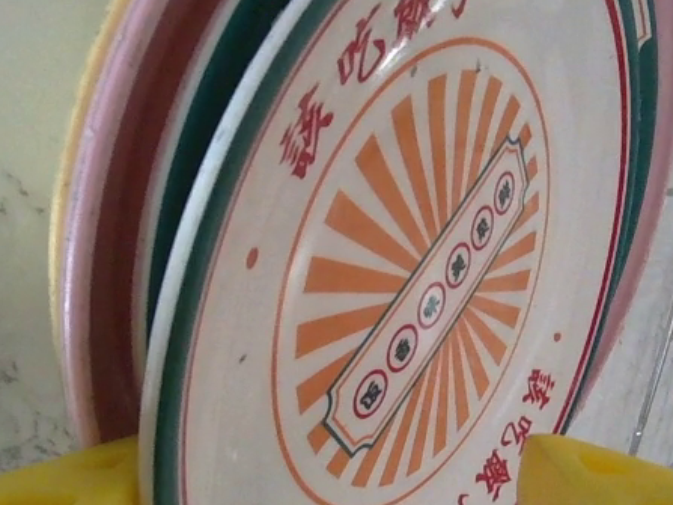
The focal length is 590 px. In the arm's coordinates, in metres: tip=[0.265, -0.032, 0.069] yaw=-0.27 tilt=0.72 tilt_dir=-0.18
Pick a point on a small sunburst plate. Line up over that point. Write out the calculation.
Small sunburst plate: at (425, 299)
Going straight down, the gripper lands at: (275, 398)
Gap right in the image ≈ 0.048 m
Gap up in the image ≈ 0.002 m
Image right, in the arm's axes = (cos(yaw), sin(yaw)) = (cos(-0.27), sin(-0.27)) = (0.964, -0.267)
Image up, in the arm's axes = (-sin(yaw), cos(yaw)) = (0.267, 0.964)
Move = gap right × image right + gap up × image up = 0.048 × (0.964, -0.267) + 0.002 × (0.267, 0.964) = (0.047, -0.011) m
Goal = tip + move = (0.265, -0.032) + (0.047, -0.011) = (0.312, -0.043) m
Distance to move = √(0.047² + (-0.011)²) = 0.048 m
Lined up already (within 0.02 m)? 0.048 ≥ 0.02, so no
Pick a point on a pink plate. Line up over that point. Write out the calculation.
Pink plate: at (110, 177)
Going straight down, the gripper lands at: (275, 398)
Gap right in the image ≈ -0.023 m
Gap up in the image ≈ 0.048 m
Image right, in the arm's axes = (cos(yaw), sin(yaw)) = (cos(-0.27), sin(-0.27)) = (0.964, -0.267)
Image up, in the arm's axes = (-sin(yaw), cos(yaw)) = (0.267, 0.964)
Move = gap right × image right + gap up × image up = -0.023 × (0.964, -0.267) + 0.048 × (0.267, 0.964) = (-0.009, 0.052) m
Goal = tip + move = (0.265, -0.032) + (-0.009, 0.052) = (0.256, 0.020) m
Distance to move = √((-0.009)² + 0.052²) = 0.053 m
Lined up already (within 0.02 m)? 0.053 ≥ 0.02, so no
